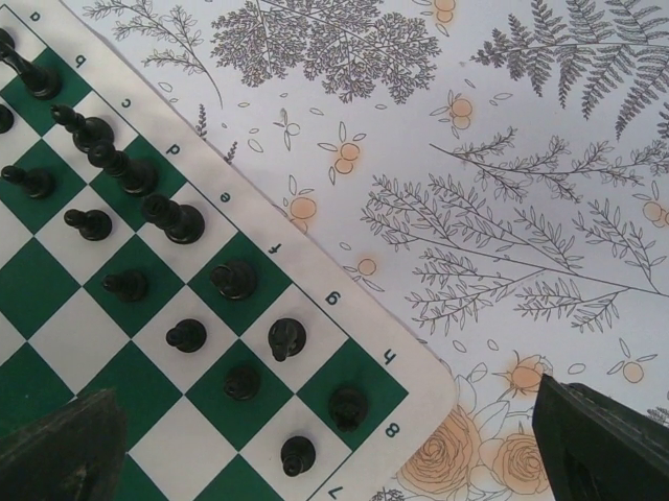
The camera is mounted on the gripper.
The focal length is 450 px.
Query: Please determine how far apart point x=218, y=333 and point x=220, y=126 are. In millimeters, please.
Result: Close to 105 millimeters.
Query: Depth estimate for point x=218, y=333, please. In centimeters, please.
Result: The camera is 21.3 centimeters from point x=218, y=333.
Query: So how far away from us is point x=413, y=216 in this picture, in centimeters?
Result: About 22.1 centimeters.
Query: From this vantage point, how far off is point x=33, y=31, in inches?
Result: About 9.5 inches.
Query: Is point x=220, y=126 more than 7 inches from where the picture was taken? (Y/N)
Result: Y
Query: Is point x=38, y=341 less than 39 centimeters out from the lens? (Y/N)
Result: Y
